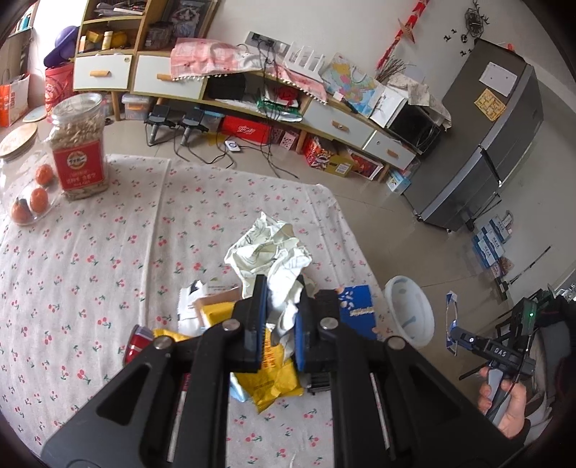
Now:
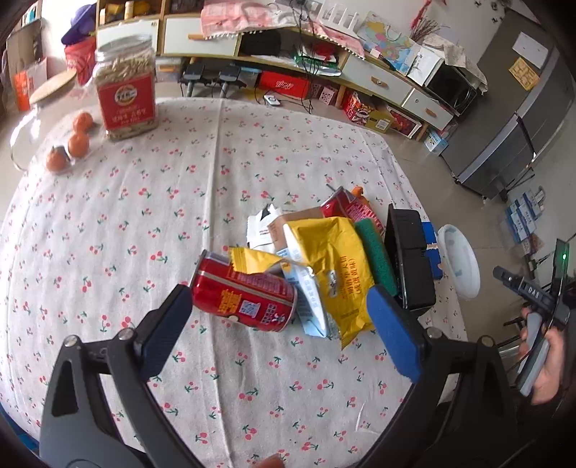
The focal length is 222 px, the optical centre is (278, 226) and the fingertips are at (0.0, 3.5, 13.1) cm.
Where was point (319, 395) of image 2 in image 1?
[248, 446]
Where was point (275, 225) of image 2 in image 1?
[196, 305]
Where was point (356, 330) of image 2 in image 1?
[271, 398]
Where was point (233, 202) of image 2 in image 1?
[168, 274]
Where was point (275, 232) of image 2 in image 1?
[197, 310]
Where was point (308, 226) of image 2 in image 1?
[221, 311]
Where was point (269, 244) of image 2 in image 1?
[194, 319]
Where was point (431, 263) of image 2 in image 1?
[363, 329]
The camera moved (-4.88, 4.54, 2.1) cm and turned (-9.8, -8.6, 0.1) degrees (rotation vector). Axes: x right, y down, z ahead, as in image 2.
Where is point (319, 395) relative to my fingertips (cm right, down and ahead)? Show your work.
Match in image 1: (248, 446)
Lens distortion: too large to triangulate
Depth ~ 17.4 cm
Right of the camera ~ 4.2 cm
Down from the camera ~ 17.3 cm
From the fingertips = (right, down, depth) - fingertips = (4.2, 17.3, 17.4) - (0.0, 3.5, 13.1) = (4.2, 13.8, 4.3) cm
Is that point where the fingertips would close? no
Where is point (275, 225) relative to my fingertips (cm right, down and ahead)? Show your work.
Match in image 1: (196, 305)
Lens distortion: too large to triangulate
Depth ~ 20.6 cm
Right of the camera = (x - centre x) * depth / focal length = (275 - 278) * 20.6 / 222 = -0.3 cm
Down from the camera = (y - centre y) * depth / focal length = (225 - 226) * 20.6 / 222 = -0.1 cm
From the fingertips = (right, down, depth) - fingertips = (-0.3, -0.1, 20.6) - (0.0, 3.5, 13.1) = (-0.3, -3.6, 7.5) cm
Is that point where the fingertips would close? no
